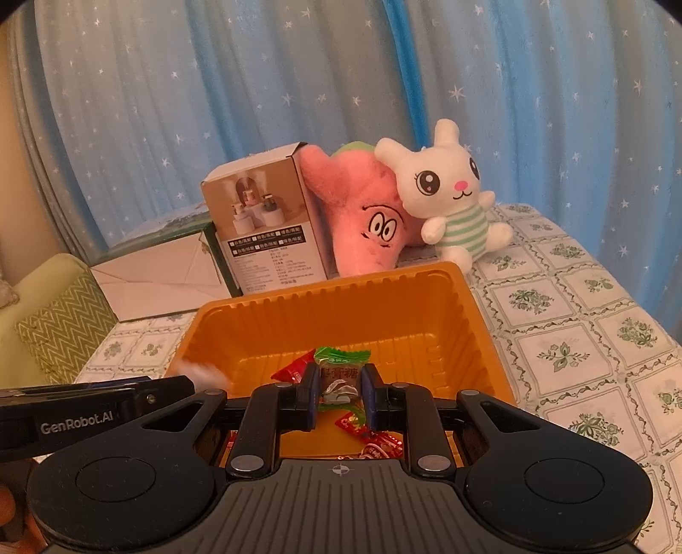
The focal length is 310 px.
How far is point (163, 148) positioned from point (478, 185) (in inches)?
30.13

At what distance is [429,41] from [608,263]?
2.025 ft

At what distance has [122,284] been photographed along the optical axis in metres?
0.446

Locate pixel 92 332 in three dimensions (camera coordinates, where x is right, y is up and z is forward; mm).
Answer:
(-890, -136, 887)

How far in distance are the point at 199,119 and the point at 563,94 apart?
0.800 meters

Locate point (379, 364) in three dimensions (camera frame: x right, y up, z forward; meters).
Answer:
(0.037, -0.066, 0.294)

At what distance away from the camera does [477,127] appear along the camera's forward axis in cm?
46.4

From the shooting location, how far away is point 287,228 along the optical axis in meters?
0.404

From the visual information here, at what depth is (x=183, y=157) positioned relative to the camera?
0.693 m

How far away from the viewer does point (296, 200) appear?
0.385 meters

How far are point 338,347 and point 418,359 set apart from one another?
0.084 metres

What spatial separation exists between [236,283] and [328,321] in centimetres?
20.2

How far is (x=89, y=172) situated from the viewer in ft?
2.759

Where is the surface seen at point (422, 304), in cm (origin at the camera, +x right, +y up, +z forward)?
(7.7, -0.9, 29.5)

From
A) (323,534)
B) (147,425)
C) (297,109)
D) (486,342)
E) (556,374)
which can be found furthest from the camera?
(297,109)

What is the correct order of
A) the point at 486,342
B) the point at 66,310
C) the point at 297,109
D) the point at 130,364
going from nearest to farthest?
the point at 486,342 < the point at 130,364 < the point at 297,109 < the point at 66,310

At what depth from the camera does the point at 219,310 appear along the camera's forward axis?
0.322 m

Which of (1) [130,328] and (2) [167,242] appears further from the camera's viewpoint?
(1) [130,328]

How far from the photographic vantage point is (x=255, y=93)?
0.562 m

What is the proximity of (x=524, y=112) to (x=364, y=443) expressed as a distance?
1.978 ft

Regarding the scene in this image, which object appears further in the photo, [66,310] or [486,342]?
[66,310]

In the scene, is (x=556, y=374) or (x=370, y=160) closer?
(x=556, y=374)

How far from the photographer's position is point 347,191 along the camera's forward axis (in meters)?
0.393
